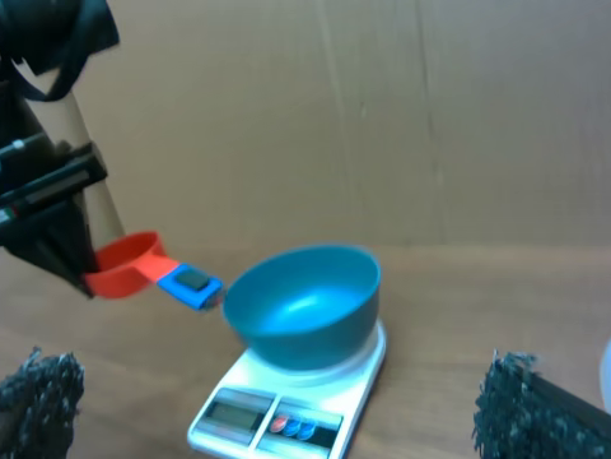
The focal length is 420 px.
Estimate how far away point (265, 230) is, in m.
0.823
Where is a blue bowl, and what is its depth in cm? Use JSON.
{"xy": [302, 304], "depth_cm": 49.7}
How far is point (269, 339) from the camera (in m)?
0.361
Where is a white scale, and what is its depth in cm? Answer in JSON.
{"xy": [279, 413], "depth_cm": 38.2}
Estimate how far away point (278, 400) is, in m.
0.395
